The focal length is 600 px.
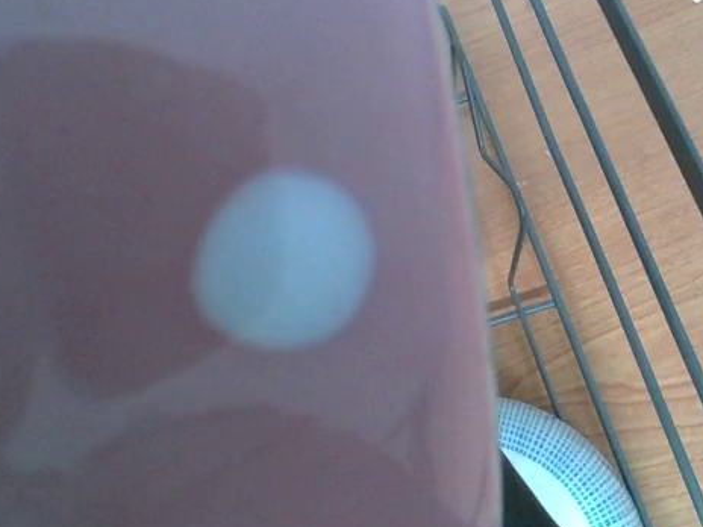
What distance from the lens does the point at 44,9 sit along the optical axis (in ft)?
0.296

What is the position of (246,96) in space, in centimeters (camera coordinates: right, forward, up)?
(-1.8, 9.8, 2.8)

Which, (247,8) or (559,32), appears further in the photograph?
(559,32)

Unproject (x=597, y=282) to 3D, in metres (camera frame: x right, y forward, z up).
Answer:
(0.107, 0.255, -0.008)

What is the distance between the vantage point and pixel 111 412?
89 mm

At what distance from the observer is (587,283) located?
25.6cm

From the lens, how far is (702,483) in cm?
22.7

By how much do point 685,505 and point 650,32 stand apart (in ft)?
0.702

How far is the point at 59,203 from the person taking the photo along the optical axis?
0.091 meters

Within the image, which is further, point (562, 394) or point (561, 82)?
point (561, 82)

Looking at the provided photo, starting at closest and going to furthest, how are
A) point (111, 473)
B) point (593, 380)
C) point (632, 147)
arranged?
point (111, 473) < point (593, 380) < point (632, 147)

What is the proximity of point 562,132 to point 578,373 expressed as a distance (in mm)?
112

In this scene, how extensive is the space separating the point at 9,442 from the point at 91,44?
0.200 feet

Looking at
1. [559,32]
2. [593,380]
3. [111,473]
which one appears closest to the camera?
[111,473]

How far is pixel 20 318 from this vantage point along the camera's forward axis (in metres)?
0.090

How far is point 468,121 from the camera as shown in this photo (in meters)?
0.289

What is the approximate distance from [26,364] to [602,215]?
0.784ft

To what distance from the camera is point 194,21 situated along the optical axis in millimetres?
95

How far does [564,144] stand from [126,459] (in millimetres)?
245

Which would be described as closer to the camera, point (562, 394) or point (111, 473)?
point (111, 473)

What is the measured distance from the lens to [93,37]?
0.091m

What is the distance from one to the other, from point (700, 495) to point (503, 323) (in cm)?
9.7

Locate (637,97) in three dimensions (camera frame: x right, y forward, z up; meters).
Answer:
(0.136, 0.274, 0.079)
